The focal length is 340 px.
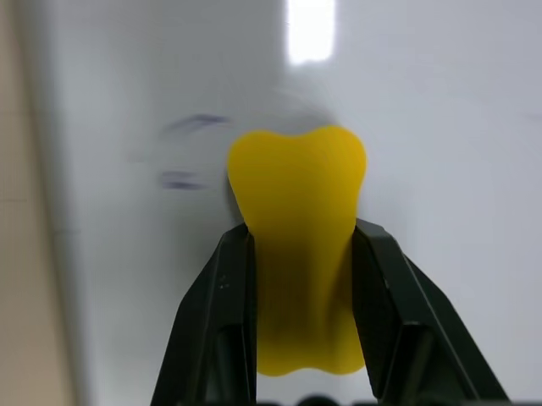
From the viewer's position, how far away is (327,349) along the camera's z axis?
8.8 cm

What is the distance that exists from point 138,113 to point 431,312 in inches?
3.44

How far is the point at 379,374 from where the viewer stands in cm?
7.0

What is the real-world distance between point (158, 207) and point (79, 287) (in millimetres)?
39

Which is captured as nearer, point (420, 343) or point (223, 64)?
point (420, 343)

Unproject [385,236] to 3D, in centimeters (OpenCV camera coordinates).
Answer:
(2.7, 0.8, 7.7)

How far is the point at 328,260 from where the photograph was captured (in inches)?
3.24

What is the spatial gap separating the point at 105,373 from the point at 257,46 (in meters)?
0.120

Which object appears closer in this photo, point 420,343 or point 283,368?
point 420,343

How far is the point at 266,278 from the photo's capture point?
3.29 inches

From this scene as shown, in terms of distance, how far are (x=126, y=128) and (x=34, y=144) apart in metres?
0.027

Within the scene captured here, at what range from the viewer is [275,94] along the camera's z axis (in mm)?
95

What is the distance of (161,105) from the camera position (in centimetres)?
9.4

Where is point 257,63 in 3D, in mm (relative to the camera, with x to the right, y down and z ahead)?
(-3, -39, 93)

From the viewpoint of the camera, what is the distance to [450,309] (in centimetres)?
6.4

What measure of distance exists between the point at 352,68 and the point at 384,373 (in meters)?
0.078

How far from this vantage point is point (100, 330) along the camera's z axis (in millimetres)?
113

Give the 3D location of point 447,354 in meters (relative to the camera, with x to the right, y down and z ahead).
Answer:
(0.031, 0.026, 0.057)

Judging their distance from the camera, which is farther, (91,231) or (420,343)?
(91,231)

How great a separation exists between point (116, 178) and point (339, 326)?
75 mm

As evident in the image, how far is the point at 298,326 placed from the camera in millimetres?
86
